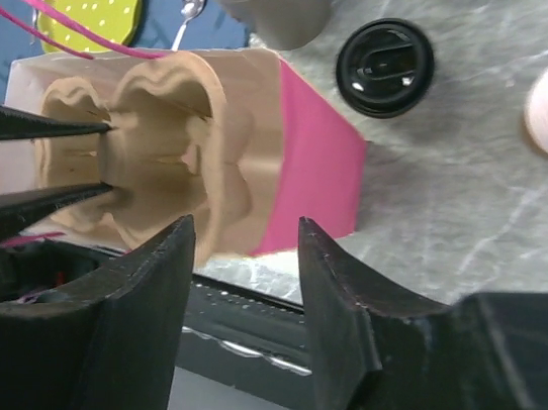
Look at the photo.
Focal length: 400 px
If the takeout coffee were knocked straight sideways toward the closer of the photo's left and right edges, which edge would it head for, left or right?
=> right
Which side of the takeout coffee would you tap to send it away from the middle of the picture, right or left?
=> left
